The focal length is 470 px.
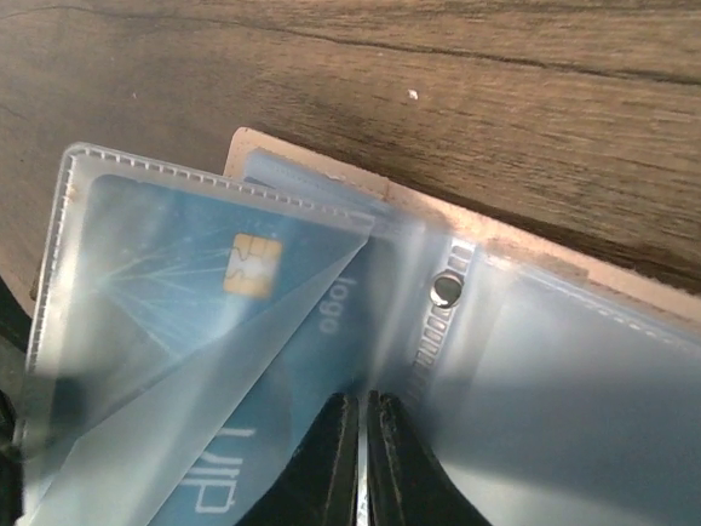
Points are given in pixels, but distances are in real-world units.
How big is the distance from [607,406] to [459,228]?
3.8 centimetres

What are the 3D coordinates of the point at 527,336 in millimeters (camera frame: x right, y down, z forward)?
(29, 12, 78)

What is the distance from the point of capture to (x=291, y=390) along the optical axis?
0.09m

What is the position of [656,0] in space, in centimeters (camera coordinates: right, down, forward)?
(4.6, -3.9, 6.9)

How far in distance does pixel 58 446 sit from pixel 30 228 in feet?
0.81

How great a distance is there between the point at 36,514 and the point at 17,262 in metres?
0.27

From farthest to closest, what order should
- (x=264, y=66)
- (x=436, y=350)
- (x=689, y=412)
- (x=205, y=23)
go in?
(x=205, y=23) → (x=264, y=66) → (x=436, y=350) → (x=689, y=412)

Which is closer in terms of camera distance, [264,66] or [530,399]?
[530,399]

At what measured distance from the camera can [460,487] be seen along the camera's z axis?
84mm

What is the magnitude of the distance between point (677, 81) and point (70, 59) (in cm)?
26.6

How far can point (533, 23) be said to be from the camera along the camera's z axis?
0.265 feet

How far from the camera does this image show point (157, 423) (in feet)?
0.26

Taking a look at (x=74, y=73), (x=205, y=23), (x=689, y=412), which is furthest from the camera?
(x=74, y=73)

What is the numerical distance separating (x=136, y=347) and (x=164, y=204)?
0.02m

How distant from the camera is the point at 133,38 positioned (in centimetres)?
18.8

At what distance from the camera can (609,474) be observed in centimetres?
7.1

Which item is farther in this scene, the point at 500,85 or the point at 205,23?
the point at 205,23

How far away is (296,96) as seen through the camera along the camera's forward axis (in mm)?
122

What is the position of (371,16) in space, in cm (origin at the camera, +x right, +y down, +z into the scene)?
(0.5, -5.6, 10.6)

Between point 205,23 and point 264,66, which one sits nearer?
point 264,66

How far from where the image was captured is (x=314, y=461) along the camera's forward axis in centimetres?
6.7

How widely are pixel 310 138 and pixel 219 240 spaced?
0.169 feet

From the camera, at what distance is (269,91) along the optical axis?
129 mm
